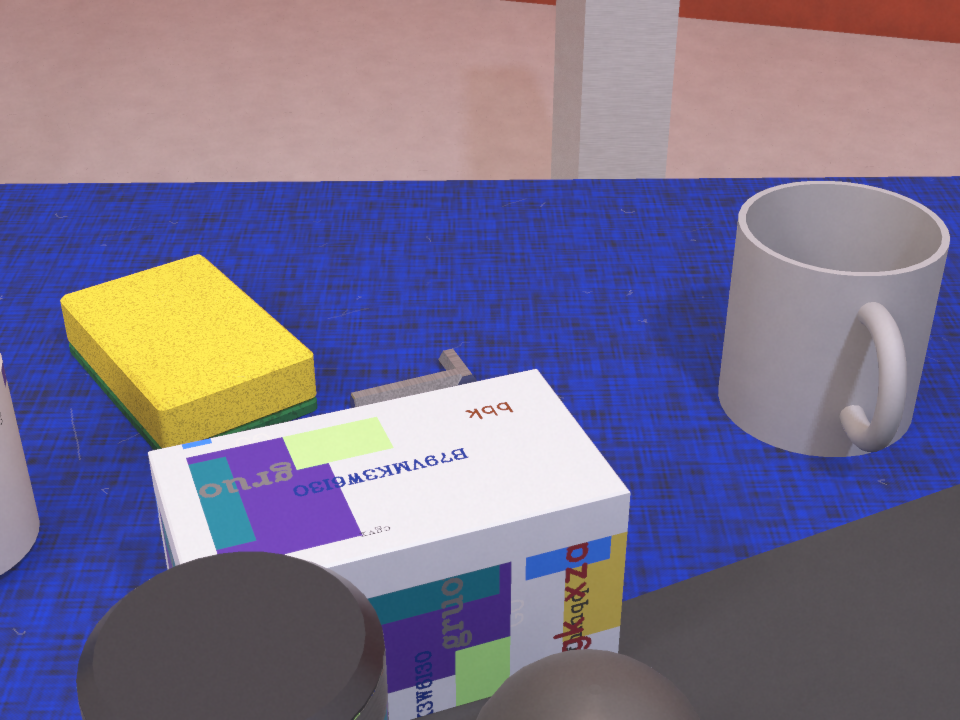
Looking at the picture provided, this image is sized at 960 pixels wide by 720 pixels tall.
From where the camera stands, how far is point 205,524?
1.308 feet

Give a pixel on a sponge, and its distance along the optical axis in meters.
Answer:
(188, 354), 0.560 meters

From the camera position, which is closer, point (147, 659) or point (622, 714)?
point (147, 659)

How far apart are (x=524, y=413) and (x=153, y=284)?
0.236 metres

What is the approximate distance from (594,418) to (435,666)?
18.0 centimetres

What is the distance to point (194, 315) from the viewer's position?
58.7cm

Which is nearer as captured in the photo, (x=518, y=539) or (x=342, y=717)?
(x=342, y=717)

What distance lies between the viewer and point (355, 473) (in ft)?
1.375

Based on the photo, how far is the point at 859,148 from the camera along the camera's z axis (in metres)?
2.622

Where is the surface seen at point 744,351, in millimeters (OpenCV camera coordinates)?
(108, -3, 550)

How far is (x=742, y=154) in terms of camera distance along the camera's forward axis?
8.526ft

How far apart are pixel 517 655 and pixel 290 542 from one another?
0.291 ft

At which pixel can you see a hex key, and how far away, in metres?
(418, 384), 0.581 metres

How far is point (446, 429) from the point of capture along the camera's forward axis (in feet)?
1.439

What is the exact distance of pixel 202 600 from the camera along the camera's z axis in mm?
301

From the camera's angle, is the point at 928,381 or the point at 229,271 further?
the point at 229,271

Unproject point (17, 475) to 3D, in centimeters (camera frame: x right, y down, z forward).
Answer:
(-16.5, 4.1, 48.0)

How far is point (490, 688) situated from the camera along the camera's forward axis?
43.6 cm

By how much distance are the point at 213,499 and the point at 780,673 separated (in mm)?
195
